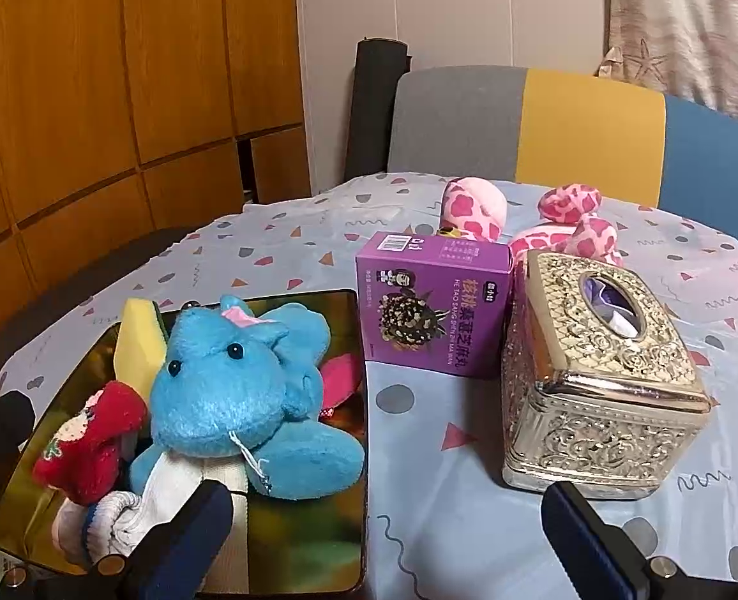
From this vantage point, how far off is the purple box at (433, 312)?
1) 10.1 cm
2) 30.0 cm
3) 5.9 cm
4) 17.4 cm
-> 2
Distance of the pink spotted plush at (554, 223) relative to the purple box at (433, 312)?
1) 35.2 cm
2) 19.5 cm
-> 2
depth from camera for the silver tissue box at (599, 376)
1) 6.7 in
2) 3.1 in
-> 1
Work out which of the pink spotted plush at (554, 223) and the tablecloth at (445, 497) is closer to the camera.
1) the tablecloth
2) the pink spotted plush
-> 1
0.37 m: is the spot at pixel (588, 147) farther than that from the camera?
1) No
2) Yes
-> 2
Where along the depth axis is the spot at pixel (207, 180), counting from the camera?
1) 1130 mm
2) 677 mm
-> 1
